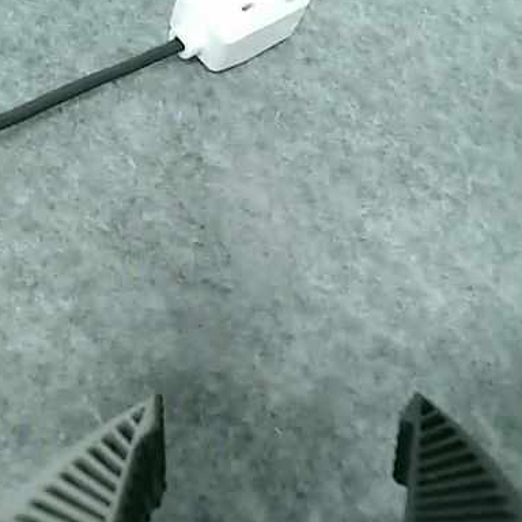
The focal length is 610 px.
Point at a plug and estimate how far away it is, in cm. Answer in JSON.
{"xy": [226, 22], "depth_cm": 21.6}
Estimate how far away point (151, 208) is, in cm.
19.5
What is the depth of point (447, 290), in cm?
22.7
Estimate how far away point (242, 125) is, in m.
0.224
